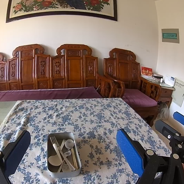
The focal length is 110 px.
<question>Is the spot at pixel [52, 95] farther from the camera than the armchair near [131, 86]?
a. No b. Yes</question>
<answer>a</answer>
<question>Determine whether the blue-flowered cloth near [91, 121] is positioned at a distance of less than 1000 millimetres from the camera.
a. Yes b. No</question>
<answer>a</answer>
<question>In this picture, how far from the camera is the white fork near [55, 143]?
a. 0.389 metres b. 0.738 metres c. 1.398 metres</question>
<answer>a</answer>
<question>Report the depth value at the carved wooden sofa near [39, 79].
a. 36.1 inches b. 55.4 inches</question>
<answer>b</answer>
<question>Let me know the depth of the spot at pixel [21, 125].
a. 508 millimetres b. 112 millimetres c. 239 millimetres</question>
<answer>a</answer>
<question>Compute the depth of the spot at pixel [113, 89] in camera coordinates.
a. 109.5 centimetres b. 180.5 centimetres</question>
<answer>a</answer>
